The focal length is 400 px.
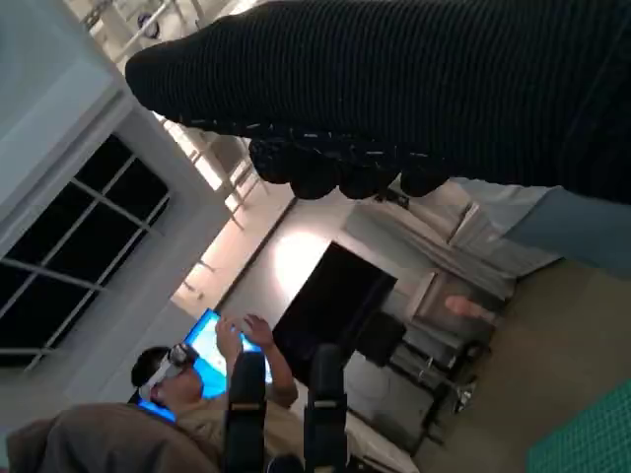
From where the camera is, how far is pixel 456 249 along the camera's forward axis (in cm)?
434.0

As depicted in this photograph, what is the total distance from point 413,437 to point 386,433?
0.25 m

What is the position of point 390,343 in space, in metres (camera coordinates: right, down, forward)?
(0.671, 0.953, 3.480)

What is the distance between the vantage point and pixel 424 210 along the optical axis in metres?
4.68

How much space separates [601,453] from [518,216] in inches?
29.00

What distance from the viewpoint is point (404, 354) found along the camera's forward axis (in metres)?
3.92

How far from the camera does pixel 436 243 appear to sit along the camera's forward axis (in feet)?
14.50

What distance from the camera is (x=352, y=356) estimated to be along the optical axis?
13.005ft

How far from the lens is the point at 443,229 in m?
4.57

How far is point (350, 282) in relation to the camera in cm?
421.6

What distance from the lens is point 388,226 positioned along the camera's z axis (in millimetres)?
4697

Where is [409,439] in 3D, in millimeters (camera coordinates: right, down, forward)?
(887, 1914, 3684)

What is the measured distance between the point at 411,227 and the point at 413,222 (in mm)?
66

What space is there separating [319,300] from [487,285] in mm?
1726

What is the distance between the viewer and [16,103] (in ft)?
6.12

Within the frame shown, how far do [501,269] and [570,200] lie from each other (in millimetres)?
3424

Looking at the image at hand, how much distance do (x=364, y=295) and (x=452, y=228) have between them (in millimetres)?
1347

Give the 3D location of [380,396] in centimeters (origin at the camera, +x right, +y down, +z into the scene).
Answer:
(63.4, 156.4, 382.5)
